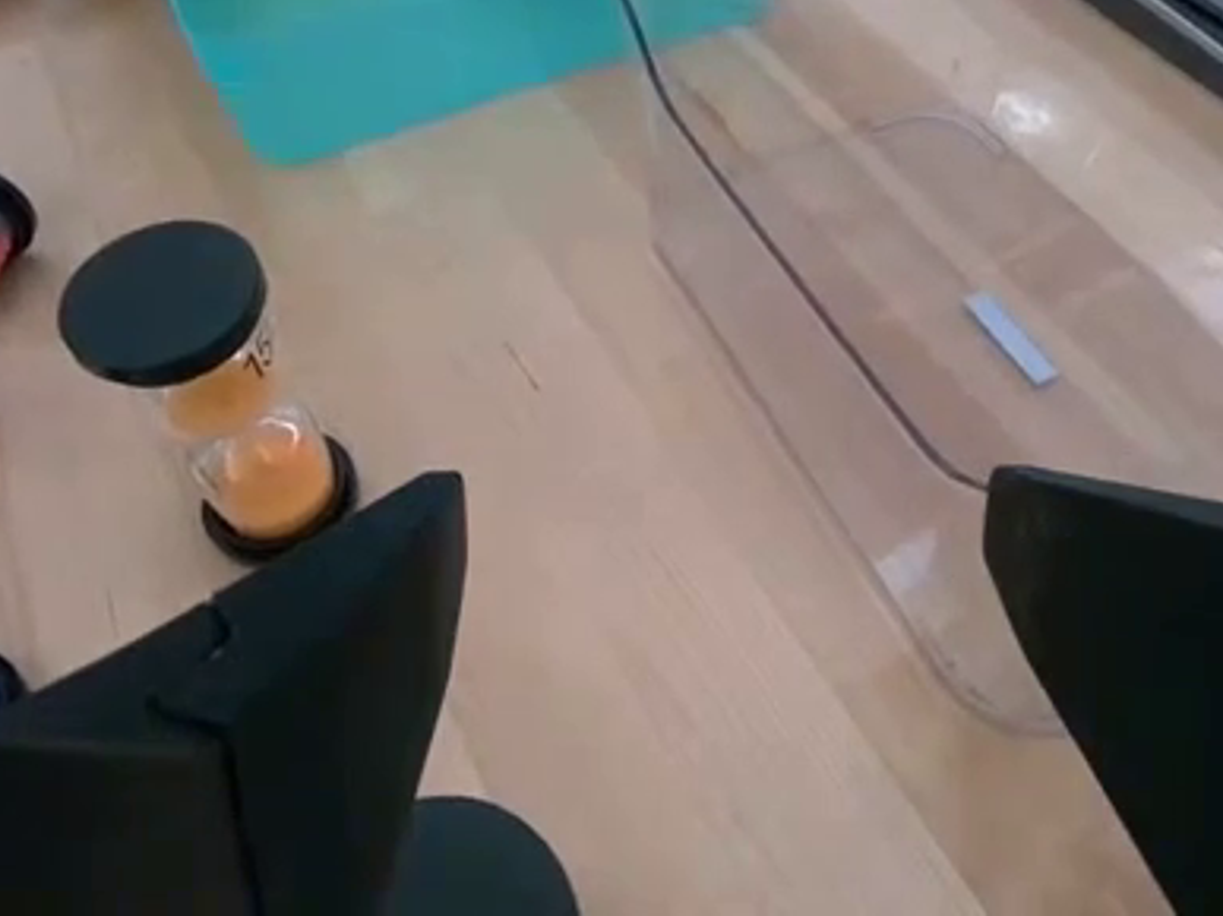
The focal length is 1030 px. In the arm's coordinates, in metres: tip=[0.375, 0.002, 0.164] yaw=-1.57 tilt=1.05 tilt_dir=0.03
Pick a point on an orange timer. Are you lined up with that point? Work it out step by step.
Orange timer: at (222, 396)
Where the gripper would land, going straight down: (720, 886)
Offset right in the picture: about -0.119 m
Offset up in the picture: about 0.094 m
Picture right, in the arm's axes = (cos(yaw), sin(yaw)) = (cos(-1.57), sin(-1.57)) = (0.001, -1.000)
Picture up, in the arm's axes = (-sin(yaw), cos(yaw)) = (1.000, 0.001)
Move = offset right * picture right + offset up * picture up = -0.119 * (0.001, -1.000) + 0.094 * (1.000, 0.001) = (0.094, 0.119) m
Target = tip + move = (0.375, 0.002) + (0.094, 0.119) = (0.469, 0.121) m
Distance to move = sqrt(0.094^2 + 0.119^2) = 0.152 m
Lined up (within 0.02 m)? 0.152 >= 0.02, so no
